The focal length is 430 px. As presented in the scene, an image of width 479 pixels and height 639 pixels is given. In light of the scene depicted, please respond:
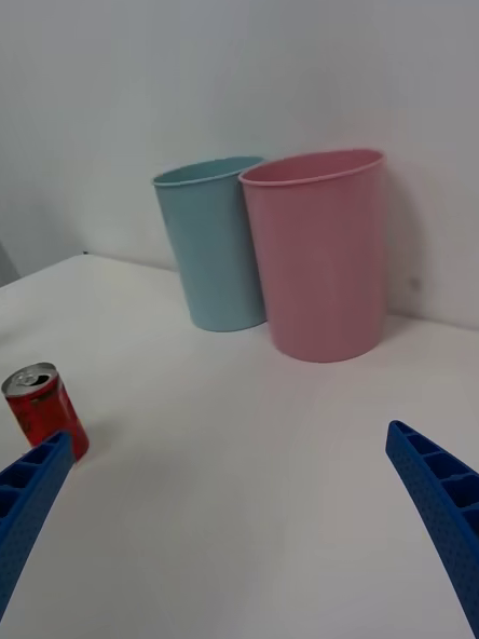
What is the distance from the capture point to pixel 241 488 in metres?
0.377

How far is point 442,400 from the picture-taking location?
430mm

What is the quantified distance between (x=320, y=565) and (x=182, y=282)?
0.432m

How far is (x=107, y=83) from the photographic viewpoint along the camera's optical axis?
0.776 m

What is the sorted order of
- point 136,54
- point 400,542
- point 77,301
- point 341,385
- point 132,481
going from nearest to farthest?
point 400,542 → point 132,481 → point 341,385 → point 136,54 → point 77,301

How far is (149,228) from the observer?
0.896 meters

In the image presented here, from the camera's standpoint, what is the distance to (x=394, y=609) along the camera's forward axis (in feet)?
0.897

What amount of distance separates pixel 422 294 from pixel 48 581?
1.684 feet

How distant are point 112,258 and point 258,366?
2.156 feet

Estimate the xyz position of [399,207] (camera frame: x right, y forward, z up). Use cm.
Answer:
(19.8, 52.7, 13.8)

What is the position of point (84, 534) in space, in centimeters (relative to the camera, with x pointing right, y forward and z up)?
(-13.3, 35.9, -18.5)

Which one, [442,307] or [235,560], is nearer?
[235,560]

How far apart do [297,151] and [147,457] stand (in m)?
0.437

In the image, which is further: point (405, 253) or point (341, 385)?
point (405, 253)

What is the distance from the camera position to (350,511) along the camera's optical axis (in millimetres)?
340

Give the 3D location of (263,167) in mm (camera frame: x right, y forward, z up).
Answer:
(31, 539, 193)

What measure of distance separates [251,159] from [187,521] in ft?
1.617

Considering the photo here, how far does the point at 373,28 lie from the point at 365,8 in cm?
2.3

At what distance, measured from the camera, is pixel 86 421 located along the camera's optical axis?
1.623 ft

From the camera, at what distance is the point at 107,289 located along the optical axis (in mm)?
864

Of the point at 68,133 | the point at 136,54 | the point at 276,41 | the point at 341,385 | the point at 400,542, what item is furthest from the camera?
the point at 68,133

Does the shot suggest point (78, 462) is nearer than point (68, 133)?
Yes

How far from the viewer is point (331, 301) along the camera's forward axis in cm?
48.1
